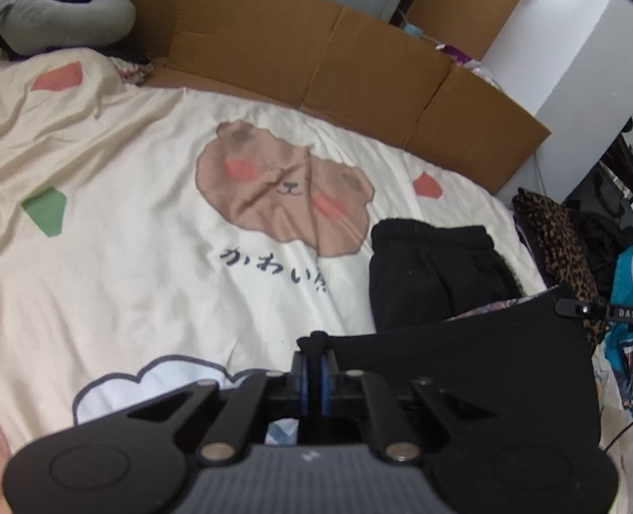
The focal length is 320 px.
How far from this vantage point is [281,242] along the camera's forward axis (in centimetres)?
26.9

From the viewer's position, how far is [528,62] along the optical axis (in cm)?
49.0

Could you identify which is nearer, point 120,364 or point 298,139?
point 120,364

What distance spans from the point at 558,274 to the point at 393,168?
324mm

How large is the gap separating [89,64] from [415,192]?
511mm

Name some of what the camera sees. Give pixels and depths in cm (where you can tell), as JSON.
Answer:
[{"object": "black garment", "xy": [462, 368]}, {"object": "bed", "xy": [143, 283], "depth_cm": 19.7}]

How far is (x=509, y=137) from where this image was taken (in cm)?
48.9

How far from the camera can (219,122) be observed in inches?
14.10

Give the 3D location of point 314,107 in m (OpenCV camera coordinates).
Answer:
(-0.003, -0.282, 0.548)

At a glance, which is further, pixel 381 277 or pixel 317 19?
pixel 317 19

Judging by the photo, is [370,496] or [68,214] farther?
[68,214]

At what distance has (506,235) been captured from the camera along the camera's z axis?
48.5 cm

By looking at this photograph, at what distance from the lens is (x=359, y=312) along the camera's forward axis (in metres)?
0.26

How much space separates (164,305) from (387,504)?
0.19 meters

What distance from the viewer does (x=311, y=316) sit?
231mm

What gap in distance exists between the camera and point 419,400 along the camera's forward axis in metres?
0.08

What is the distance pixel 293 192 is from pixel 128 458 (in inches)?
11.37

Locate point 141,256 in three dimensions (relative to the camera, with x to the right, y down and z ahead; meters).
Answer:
(-0.131, -0.003, 0.210)
